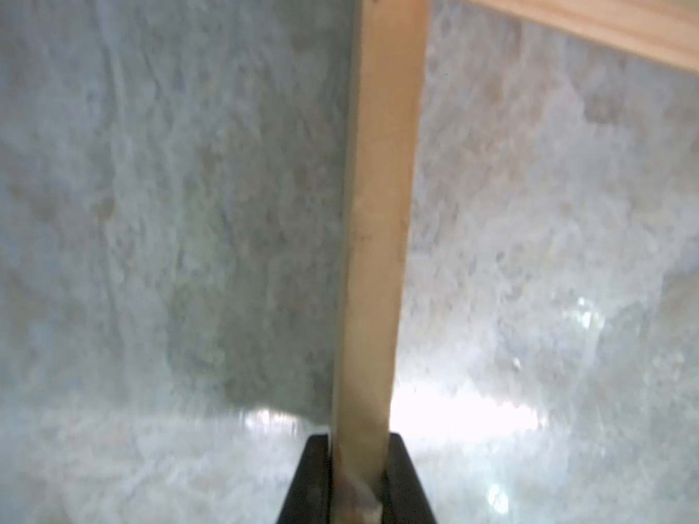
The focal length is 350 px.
- nearest pick (the spot at (x=494, y=101), the spot at (x=278, y=505)): spot at (x=494, y=101)
- camera range to the spot at (x=84, y=114) (inches): 3.1
- the spot at (x=419, y=292) camera range (inches): 3.9
- distance camera to the spot at (x=11, y=44) (inches): 2.9
